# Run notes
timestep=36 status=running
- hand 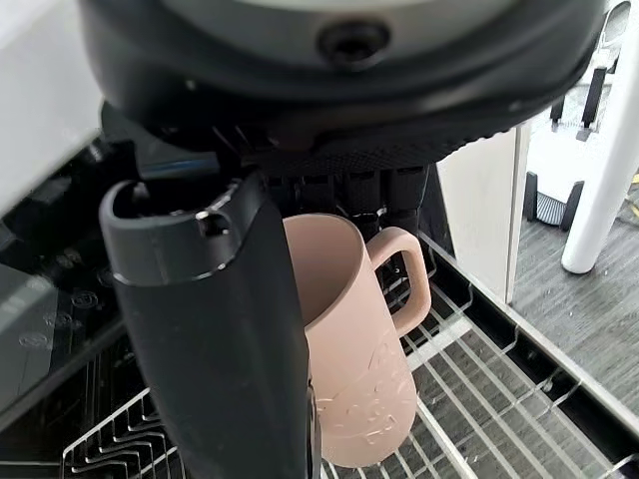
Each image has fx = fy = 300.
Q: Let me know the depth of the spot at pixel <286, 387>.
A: 2.5 inches
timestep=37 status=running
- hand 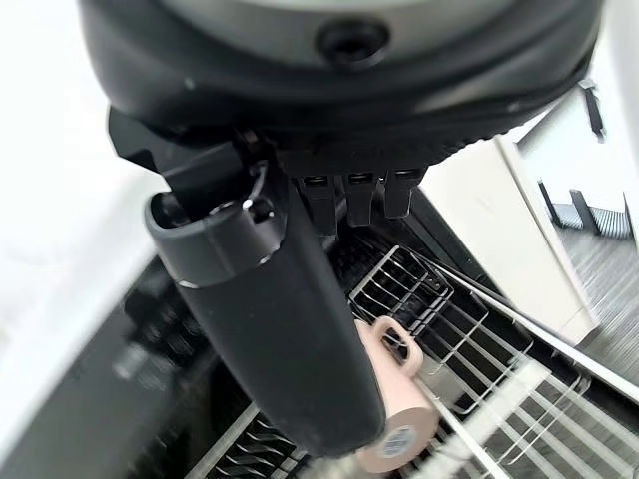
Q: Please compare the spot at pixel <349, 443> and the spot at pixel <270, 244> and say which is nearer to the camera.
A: the spot at pixel <270, 244>
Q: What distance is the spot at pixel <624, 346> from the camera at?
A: 20.6 inches
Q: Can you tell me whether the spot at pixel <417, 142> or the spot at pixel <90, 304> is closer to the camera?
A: the spot at pixel <417, 142>
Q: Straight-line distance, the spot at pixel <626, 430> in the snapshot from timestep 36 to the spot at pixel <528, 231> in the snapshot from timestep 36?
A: 27.2 inches
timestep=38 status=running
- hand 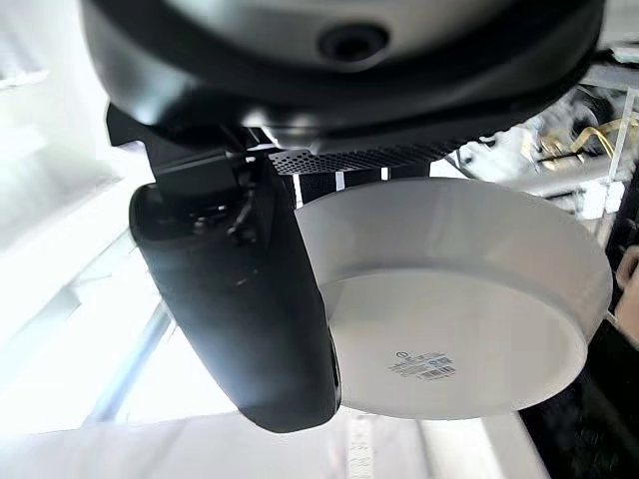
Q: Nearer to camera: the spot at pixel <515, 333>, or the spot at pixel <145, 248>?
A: the spot at pixel <145, 248>
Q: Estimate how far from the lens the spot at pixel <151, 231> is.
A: 2.1 inches
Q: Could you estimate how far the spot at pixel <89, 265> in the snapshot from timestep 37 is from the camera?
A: 9.6 inches
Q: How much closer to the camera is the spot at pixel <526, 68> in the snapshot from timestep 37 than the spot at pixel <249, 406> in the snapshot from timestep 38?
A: 1.3 inches
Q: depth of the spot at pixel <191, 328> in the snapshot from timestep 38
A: 2.5 inches
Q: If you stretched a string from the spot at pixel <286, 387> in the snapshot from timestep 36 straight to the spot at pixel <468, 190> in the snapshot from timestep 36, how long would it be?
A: 11.3 inches
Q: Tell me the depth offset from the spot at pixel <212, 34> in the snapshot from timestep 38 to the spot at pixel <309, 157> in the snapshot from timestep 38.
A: 1.9 inches
